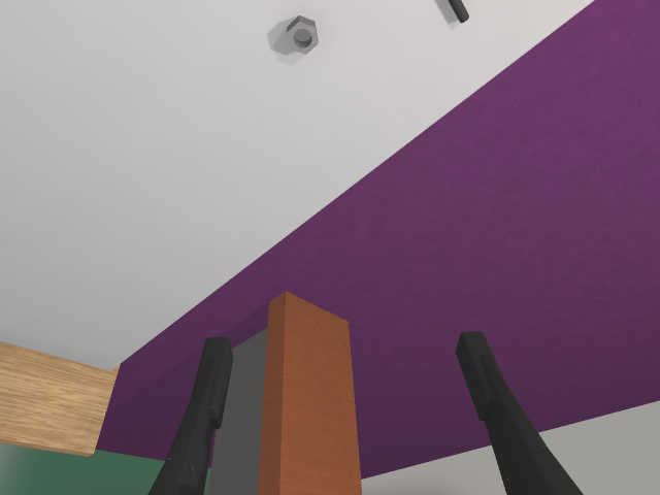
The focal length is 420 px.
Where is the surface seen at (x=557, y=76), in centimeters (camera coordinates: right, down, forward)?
(68.9, -51.7, 128.0)

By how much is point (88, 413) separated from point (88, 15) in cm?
56.3

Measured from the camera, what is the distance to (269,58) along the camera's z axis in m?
0.303

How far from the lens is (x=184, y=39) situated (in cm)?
29.1

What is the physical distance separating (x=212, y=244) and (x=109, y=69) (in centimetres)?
19.8

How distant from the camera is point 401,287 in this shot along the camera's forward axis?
2098 mm

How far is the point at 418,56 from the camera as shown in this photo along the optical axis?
307 millimetres

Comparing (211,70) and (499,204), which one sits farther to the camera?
(499,204)

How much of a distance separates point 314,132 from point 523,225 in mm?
1657

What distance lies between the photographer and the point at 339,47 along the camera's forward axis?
0.984 feet

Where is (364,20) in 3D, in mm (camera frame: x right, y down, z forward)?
(23, -154, 286)

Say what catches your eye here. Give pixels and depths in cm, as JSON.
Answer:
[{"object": "nut", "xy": [302, 44], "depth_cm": 29.2}]

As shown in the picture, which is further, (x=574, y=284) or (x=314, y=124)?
(x=574, y=284)

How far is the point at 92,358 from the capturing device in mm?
640

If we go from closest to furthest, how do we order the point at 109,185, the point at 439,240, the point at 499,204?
1. the point at 109,185
2. the point at 499,204
3. the point at 439,240

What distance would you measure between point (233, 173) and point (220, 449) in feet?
6.986

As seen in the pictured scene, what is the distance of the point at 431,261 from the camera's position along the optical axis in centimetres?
194.9

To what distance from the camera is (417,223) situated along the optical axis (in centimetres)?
174.9
